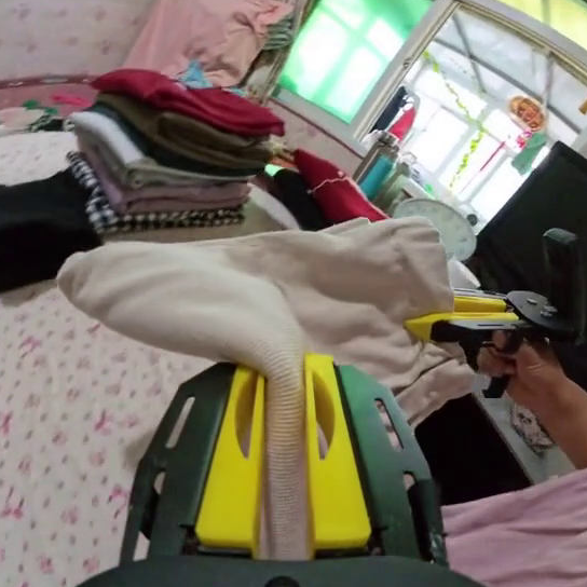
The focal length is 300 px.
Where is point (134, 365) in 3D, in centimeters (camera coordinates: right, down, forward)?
(-22.1, 9.2, 37.9)

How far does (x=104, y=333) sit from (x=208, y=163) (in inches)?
15.49

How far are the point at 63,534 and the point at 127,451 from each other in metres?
0.124

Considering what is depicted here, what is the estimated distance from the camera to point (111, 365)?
1.187 feet

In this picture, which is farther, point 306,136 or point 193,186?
point 306,136

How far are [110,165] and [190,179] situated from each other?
167mm

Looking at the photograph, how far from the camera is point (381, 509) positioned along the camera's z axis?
58 mm

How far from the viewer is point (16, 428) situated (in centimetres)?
23.8

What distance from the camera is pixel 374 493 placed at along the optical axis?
6.2 centimetres

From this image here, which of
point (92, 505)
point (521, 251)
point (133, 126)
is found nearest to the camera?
point (92, 505)

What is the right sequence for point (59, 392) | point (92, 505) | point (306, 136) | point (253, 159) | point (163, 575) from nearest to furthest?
1. point (163, 575)
2. point (92, 505)
3. point (59, 392)
4. point (253, 159)
5. point (306, 136)

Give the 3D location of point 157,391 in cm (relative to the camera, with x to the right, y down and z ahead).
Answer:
(-18.4, 12.4, 36.6)

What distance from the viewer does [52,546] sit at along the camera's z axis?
169 mm

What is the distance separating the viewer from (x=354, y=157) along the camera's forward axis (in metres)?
1.593

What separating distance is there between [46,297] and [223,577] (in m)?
0.508

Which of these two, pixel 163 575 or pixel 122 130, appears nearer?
pixel 163 575

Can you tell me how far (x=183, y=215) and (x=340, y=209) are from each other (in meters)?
0.415

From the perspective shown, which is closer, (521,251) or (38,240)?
(38,240)

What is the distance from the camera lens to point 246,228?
0.785 m

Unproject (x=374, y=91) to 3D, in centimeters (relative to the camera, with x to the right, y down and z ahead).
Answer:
(48.1, -123.9, 162.7)

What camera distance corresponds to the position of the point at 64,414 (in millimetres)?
282

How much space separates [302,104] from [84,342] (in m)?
1.995

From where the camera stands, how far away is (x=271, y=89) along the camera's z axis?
1.791 meters
